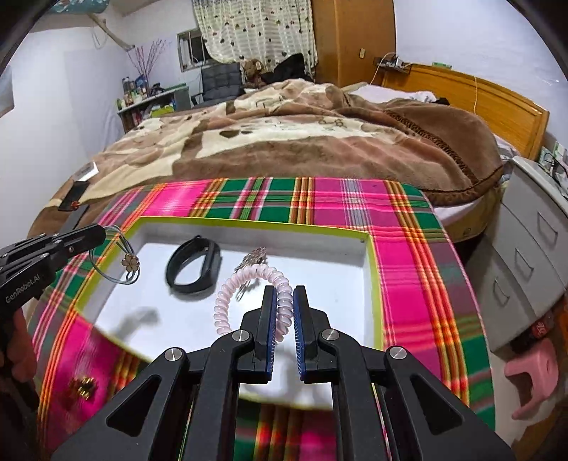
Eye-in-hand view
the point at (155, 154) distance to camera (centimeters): 63.8
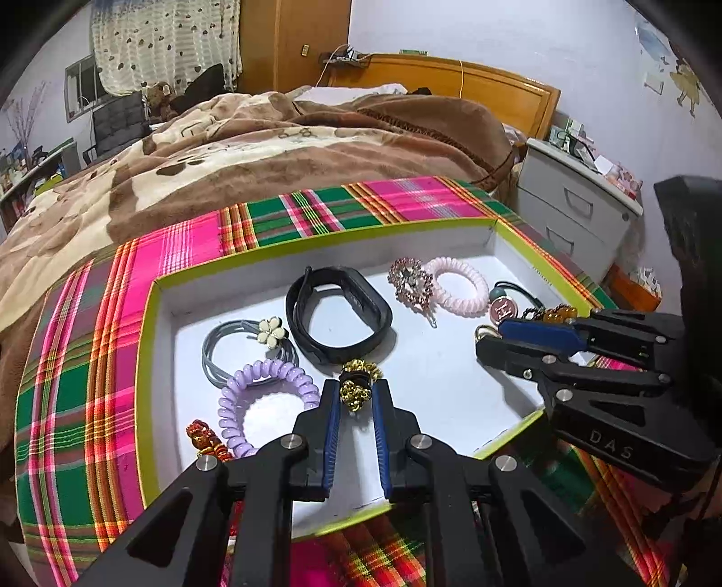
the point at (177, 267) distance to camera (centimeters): 19.5
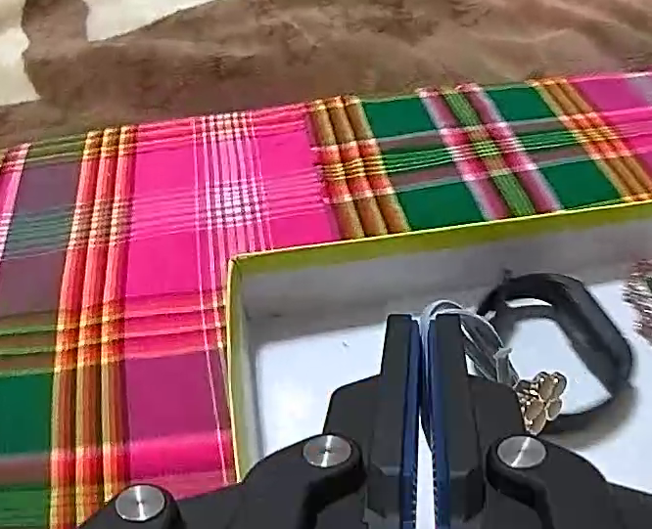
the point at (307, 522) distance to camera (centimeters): 7.2
